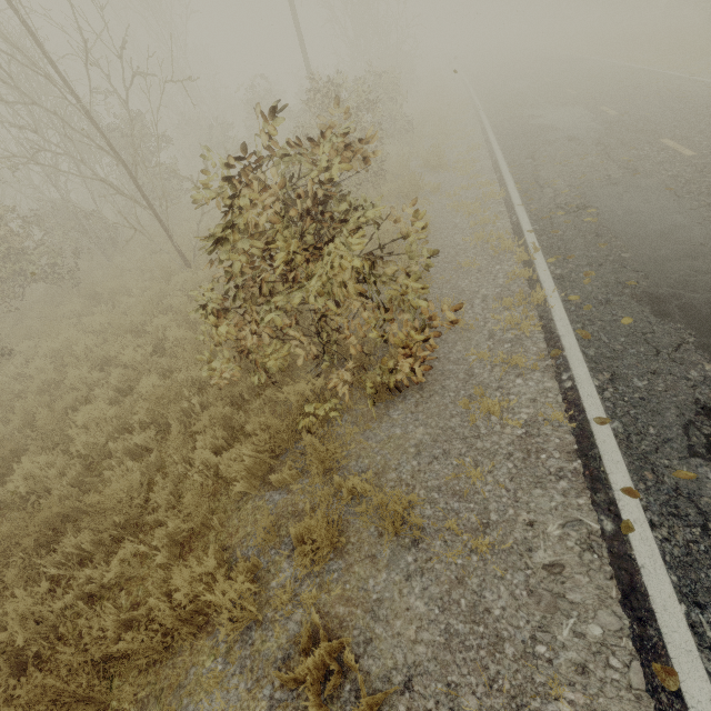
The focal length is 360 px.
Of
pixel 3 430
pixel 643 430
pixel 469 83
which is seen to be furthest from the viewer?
pixel 469 83

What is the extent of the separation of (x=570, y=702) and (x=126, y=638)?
3513 mm

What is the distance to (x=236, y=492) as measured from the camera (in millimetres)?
4332

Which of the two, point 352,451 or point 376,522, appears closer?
point 376,522

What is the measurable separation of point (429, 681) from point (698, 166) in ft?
33.6

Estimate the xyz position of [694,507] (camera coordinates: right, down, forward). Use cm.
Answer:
(280, 125, 293)

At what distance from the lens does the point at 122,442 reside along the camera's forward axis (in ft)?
16.8

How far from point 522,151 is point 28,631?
564 inches

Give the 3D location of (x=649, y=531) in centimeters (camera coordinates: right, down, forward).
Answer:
(239, 143, 289)

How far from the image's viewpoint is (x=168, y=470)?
4859 mm

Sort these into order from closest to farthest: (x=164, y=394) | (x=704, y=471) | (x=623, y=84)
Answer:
1. (x=704, y=471)
2. (x=164, y=394)
3. (x=623, y=84)

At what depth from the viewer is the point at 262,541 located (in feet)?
11.8

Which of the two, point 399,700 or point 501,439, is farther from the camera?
point 501,439

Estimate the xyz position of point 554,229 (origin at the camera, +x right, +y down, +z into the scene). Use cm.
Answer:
(388, -245, 691)

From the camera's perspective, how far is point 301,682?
277cm

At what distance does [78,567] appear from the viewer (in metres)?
4.14

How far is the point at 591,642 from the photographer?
101 inches

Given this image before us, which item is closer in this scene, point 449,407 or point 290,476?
point 290,476

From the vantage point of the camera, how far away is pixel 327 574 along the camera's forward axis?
11.0ft

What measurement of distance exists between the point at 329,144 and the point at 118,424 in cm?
514

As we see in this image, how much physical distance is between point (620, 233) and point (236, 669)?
801cm
